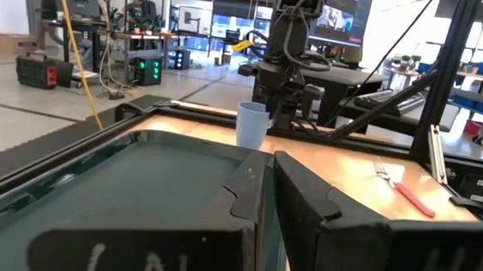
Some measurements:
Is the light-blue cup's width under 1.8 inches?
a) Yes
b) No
b
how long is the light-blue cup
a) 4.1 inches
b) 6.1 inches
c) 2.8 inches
a
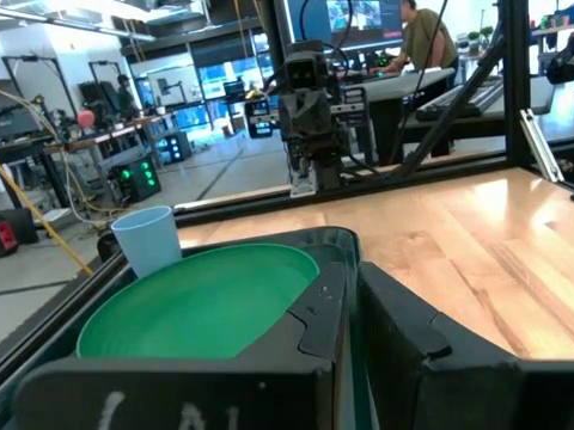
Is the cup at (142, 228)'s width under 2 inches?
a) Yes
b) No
b
